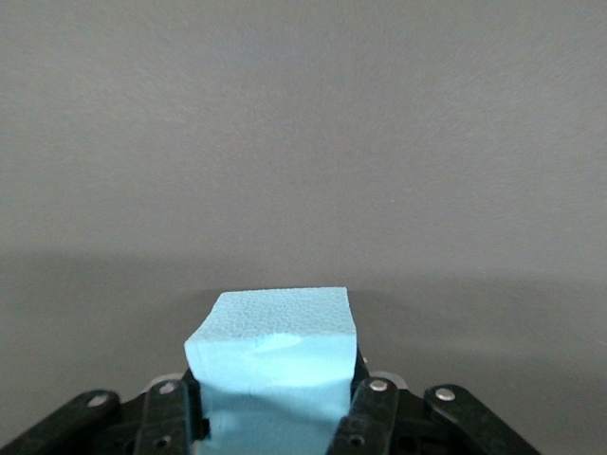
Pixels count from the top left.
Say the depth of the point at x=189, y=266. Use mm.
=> It's 203 millimetres away.
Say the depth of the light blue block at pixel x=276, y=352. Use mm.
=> It's 127 millimetres away.
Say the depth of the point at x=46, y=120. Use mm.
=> It's 200 millimetres away.
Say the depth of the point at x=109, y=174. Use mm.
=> It's 202 millimetres away.
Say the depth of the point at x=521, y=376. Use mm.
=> It's 202 millimetres away.
